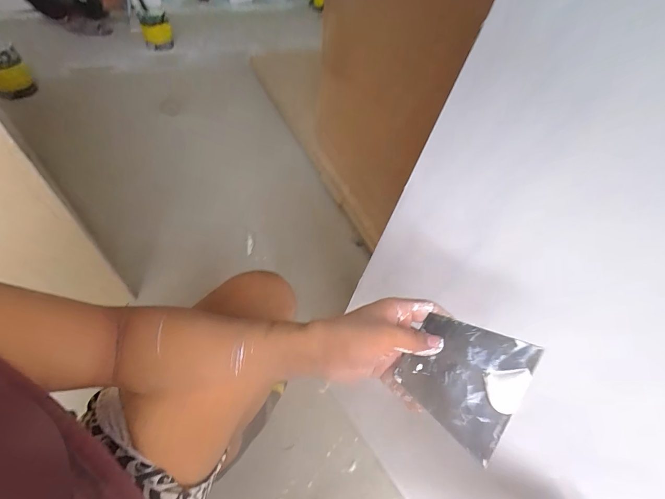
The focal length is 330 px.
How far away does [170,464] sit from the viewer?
1.263 feet

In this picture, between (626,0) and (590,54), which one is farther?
(590,54)

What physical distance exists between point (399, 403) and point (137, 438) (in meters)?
0.511

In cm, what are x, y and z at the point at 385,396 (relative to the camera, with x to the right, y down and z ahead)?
(11.9, 33.1, 73.0)

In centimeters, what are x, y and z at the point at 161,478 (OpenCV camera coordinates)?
(-19.7, 26.4, 37.5)

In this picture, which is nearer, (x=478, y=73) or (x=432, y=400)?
(x=432, y=400)

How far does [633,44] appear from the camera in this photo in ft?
0.864

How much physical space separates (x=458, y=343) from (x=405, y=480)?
1.769ft

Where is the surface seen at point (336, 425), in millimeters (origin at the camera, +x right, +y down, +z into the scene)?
(9, 415, 768)

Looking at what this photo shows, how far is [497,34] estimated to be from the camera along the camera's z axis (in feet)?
1.047

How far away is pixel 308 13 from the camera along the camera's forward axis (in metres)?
1.795

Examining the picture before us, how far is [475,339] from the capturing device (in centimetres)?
30.6

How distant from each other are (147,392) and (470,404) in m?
0.336

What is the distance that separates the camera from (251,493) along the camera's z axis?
0.669 meters

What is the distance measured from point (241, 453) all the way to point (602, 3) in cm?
87.3

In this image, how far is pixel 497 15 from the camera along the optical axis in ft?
1.044

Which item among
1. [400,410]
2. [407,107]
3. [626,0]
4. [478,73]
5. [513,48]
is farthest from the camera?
[407,107]

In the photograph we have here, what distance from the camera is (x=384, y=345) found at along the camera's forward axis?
0.283 metres

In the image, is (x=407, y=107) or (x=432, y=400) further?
(x=407, y=107)

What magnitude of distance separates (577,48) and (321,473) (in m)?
0.824

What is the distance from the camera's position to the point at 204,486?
0.416 m

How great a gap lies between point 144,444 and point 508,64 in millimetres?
568

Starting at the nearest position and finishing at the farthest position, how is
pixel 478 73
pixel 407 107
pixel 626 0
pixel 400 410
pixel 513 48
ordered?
pixel 626 0
pixel 513 48
pixel 478 73
pixel 400 410
pixel 407 107
